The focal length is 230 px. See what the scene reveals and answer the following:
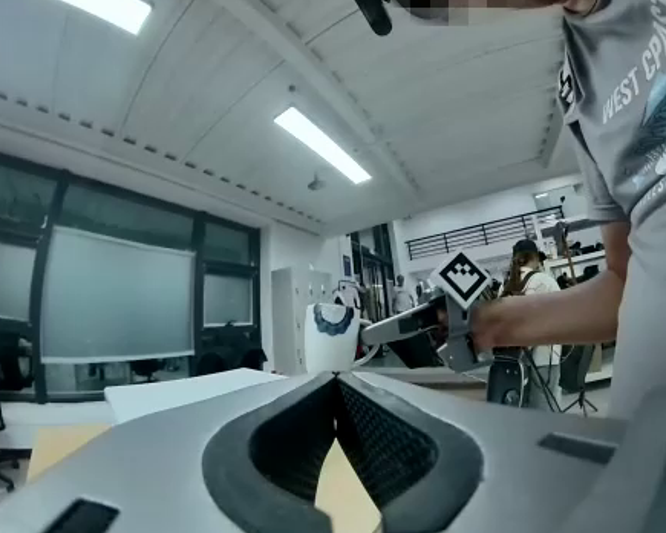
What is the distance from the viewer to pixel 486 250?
14.088ft

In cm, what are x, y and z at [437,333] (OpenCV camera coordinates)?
(14.5, 9.4, 30.4)

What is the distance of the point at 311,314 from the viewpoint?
305mm

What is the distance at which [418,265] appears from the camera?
4.964 meters

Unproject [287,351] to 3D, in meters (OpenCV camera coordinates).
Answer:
(-0.595, 1.108, 2.901)

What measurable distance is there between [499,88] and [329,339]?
2.541 meters

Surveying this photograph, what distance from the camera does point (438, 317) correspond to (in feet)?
0.972

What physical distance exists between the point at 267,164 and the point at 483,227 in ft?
14.348

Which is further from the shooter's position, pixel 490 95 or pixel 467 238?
pixel 467 238

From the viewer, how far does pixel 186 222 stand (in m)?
2.756

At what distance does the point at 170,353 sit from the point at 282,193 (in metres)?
2.555

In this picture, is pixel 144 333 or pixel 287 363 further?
pixel 287 363

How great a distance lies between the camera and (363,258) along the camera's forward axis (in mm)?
5163

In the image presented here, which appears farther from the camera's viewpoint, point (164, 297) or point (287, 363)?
point (287, 363)

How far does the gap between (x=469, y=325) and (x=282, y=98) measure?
212.8 cm

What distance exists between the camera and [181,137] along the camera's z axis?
1.894 metres

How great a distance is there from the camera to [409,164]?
8.954 ft

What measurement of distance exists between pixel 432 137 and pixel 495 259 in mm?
3237

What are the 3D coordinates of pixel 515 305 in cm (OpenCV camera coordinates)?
(25.1, 5.5, 27.2)

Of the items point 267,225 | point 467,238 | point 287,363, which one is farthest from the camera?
point 467,238

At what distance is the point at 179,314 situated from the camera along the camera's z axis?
8.107 feet

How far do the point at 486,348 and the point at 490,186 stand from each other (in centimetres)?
350.8

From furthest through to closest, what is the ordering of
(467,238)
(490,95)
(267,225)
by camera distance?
(467,238) > (267,225) > (490,95)
